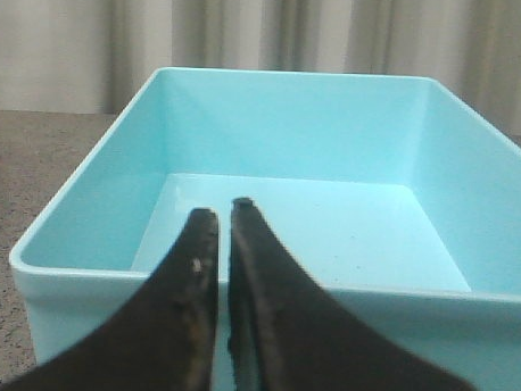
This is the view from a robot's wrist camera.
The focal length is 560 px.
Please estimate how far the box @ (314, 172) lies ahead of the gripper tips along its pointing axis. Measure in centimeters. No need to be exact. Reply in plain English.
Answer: Depth-wise, along the approach, the box @ (314, 172) lies in front of the fingers by 34 centimeters.
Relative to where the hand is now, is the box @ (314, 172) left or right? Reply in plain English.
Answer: Horizontally, the box @ (314, 172) is offset from the gripper to the right.
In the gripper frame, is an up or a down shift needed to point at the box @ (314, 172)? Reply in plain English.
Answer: For pointing at the box @ (314, 172), the required vertical shift in the gripper frame is down.
